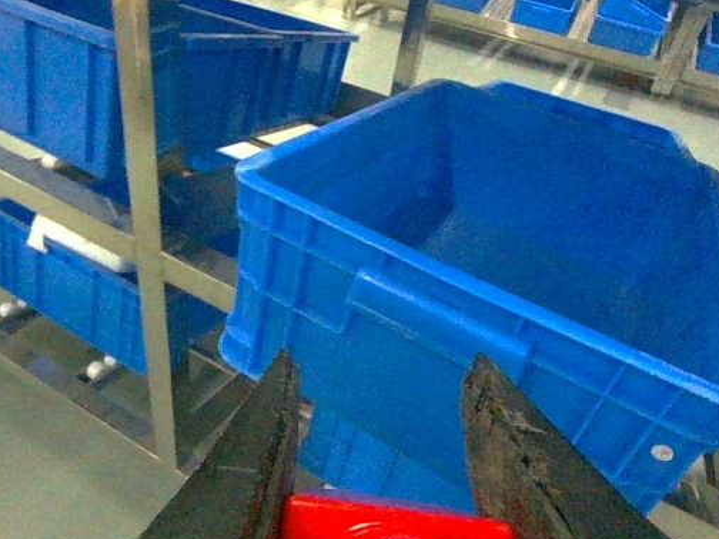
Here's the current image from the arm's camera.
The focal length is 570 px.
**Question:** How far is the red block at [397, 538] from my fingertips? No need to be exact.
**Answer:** Looks like 0.03 m.

